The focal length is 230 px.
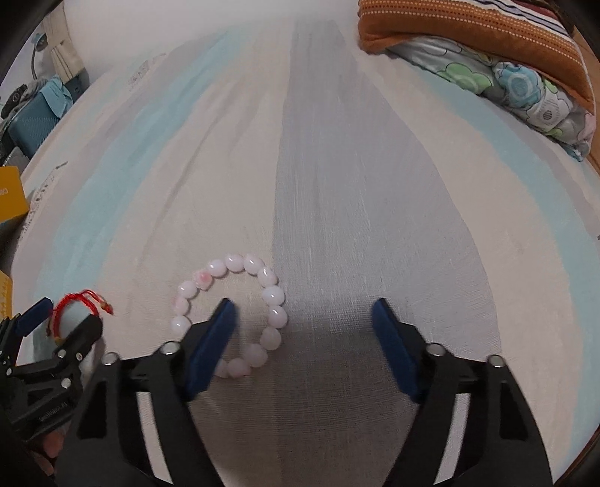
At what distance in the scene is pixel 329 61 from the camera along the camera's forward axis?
36.4 centimetres

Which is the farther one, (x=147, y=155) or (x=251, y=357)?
(x=147, y=155)

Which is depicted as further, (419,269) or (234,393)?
(419,269)

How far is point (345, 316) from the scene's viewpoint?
0.394ft

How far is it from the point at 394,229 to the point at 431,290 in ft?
0.16

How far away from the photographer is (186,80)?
1.159 feet

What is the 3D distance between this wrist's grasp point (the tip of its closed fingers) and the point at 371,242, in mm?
57

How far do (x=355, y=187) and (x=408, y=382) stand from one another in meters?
0.14

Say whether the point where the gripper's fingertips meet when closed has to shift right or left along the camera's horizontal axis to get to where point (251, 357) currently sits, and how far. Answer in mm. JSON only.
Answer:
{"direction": "left", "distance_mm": 29}

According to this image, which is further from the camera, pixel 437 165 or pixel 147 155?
pixel 147 155

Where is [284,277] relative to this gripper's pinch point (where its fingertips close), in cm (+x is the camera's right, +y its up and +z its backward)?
(-1.4, 1.8, -0.3)

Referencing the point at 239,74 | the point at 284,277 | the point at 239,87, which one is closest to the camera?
the point at 284,277

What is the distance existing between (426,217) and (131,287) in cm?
22.0

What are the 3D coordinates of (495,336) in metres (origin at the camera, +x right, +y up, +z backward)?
(0.126, -0.062, -0.107)

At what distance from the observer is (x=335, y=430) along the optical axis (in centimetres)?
8.8

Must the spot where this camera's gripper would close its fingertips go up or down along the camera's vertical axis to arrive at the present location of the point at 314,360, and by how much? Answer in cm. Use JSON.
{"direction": "down", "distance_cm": 2.3}

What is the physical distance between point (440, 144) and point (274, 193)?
194mm

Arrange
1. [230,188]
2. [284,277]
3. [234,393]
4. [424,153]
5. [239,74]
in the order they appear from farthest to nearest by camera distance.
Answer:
1. [239,74]
2. [424,153]
3. [230,188]
4. [284,277]
5. [234,393]

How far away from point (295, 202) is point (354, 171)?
58mm

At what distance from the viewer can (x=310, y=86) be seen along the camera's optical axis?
0.28 meters

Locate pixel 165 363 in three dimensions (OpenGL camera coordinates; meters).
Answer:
(-0.048, -0.040, -0.060)

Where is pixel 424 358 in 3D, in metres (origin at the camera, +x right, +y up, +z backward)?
(0.041, -0.040, -0.066)

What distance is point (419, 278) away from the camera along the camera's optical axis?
130 millimetres

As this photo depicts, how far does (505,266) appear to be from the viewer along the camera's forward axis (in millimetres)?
131

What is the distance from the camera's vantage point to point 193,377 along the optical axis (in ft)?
0.20

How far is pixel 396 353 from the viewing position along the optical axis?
7.9 centimetres

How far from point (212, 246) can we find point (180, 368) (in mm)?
92
